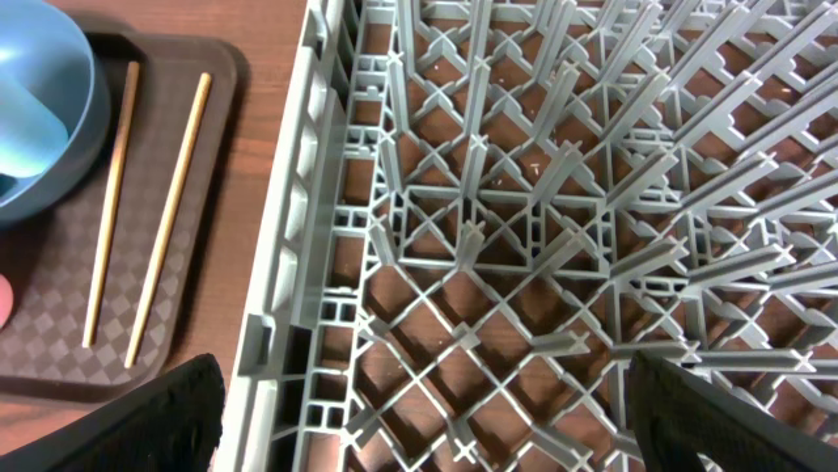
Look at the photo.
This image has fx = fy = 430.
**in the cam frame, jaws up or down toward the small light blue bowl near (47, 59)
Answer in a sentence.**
Judging by the wrist camera, the tool tip reaches alignment with the small light blue bowl by moving up.

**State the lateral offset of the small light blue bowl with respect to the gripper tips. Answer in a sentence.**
The lateral move that lines the hand up with the small light blue bowl is 31.1 cm to the left.

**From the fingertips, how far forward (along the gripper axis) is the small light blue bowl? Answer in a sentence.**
Looking down the gripper's axis, the fingertips are behind the small light blue bowl by 30.9 cm.

